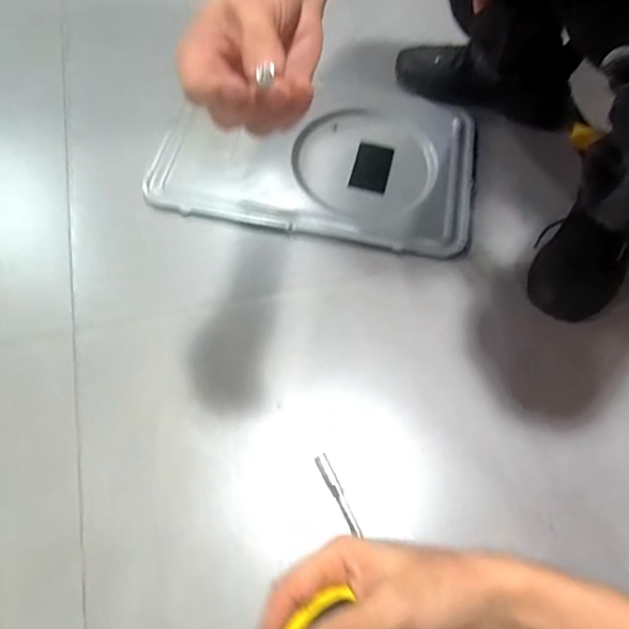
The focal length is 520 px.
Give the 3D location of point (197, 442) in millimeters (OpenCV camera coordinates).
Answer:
(-133, 146, 599)

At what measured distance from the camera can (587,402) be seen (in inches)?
25.25

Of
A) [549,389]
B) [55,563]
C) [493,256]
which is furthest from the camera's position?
[493,256]

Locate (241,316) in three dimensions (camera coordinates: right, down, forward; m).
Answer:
(-0.092, 0.003, 0.663)

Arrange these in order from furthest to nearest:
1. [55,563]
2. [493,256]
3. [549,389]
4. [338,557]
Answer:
[493,256], [549,389], [55,563], [338,557]

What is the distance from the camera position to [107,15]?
0.762 m

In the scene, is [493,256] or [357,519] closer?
[357,519]

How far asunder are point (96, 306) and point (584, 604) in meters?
0.590

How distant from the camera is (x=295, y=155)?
76.5 cm

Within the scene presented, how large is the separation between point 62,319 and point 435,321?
1.540ft

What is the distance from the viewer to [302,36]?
335 millimetres

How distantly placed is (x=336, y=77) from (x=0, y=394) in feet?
2.243

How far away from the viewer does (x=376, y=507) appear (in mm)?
574

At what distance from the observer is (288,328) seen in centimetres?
66.0

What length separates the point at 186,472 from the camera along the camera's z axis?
0.584m

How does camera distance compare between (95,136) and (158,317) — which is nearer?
(158,317)

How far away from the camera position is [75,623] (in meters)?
0.513

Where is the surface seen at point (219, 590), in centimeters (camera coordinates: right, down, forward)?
(-9.7, 28.3, 53.8)

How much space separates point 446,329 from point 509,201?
0.233 metres

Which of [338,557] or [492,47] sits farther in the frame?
[492,47]

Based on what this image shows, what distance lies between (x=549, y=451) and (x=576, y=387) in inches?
3.47

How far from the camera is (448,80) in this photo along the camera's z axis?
824 mm

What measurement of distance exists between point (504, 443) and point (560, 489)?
77mm
